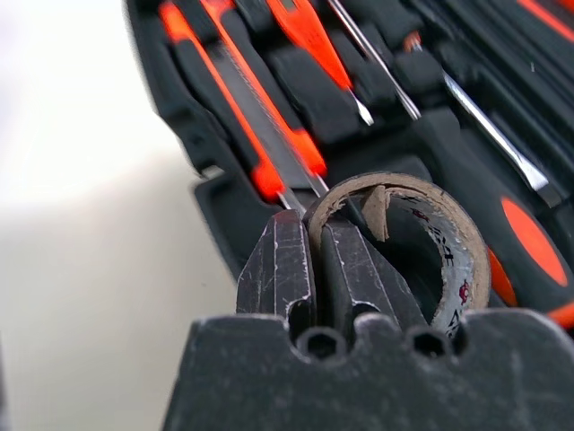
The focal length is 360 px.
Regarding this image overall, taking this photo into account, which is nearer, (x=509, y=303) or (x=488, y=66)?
(x=509, y=303)

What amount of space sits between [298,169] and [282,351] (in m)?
0.102

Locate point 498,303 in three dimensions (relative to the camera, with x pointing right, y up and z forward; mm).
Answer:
(71, -30, 117)

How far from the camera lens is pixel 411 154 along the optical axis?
141mm

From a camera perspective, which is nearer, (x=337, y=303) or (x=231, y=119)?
(x=337, y=303)

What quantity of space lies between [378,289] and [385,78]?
119mm

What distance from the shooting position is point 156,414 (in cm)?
12.1

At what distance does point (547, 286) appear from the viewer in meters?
0.114

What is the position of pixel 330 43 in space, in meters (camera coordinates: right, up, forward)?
(0.022, 0.079, 0.164)

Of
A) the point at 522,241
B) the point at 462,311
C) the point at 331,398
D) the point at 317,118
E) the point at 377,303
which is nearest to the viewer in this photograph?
the point at 331,398

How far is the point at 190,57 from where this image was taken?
0.165m

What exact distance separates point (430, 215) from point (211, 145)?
0.276ft

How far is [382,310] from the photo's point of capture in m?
0.061

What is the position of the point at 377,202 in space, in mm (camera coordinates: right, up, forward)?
(27, 3, 102)

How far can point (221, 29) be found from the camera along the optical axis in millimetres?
172

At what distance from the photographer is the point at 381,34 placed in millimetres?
170

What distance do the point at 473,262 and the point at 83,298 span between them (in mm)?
140

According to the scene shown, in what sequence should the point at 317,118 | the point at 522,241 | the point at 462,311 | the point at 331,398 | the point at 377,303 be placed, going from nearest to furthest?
the point at 331,398 → the point at 377,303 → the point at 462,311 → the point at 522,241 → the point at 317,118

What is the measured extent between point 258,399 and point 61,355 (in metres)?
0.126

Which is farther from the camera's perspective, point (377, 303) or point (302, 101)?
point (302, 101)

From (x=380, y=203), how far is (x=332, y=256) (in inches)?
1.34

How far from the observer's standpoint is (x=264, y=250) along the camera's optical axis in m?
0.078

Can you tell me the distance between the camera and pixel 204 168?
13.9 centimetres
